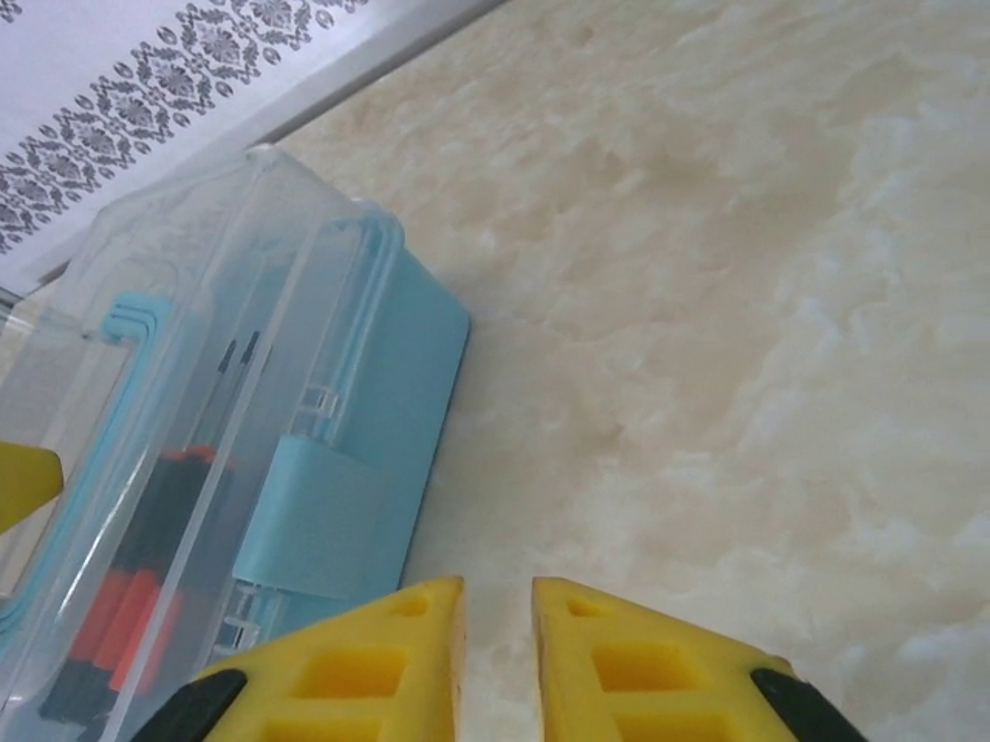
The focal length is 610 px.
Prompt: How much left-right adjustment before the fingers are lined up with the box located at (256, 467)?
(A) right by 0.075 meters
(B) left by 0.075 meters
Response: B

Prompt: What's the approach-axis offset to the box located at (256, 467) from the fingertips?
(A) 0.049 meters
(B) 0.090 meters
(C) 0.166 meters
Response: B

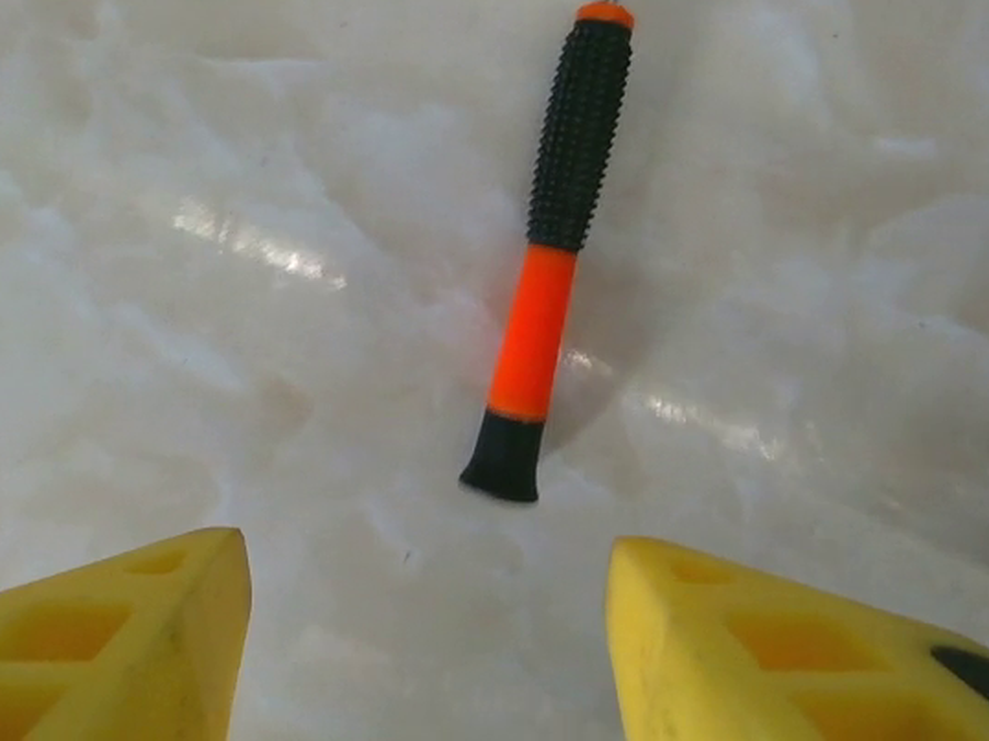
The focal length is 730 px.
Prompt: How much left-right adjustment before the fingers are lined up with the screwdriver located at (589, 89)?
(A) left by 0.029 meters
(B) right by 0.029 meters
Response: B

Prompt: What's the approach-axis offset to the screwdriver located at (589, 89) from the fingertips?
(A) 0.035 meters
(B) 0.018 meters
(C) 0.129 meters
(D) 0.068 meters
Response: D

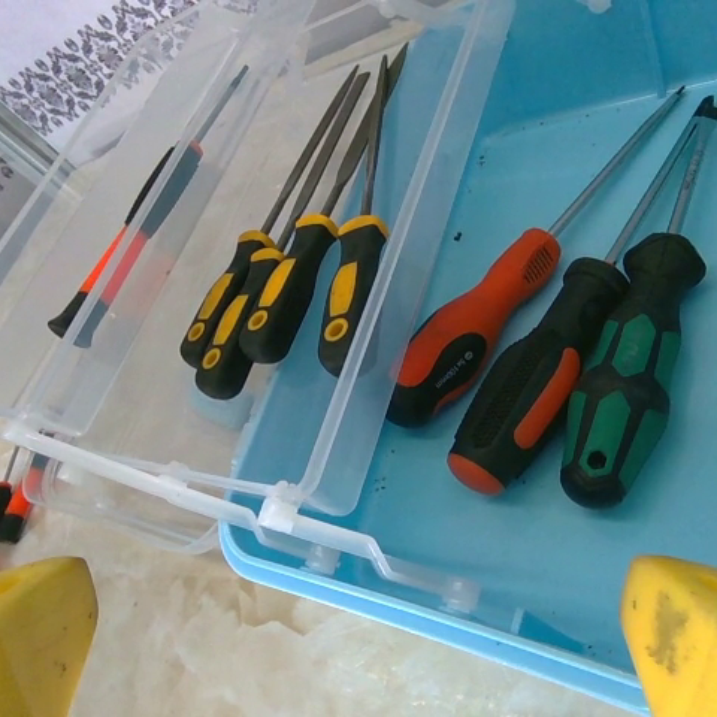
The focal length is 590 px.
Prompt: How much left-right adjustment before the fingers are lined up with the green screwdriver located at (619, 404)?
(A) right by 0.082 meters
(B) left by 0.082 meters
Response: A

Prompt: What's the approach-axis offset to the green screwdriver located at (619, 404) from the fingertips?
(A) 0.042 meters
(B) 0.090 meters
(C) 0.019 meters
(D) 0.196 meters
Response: B

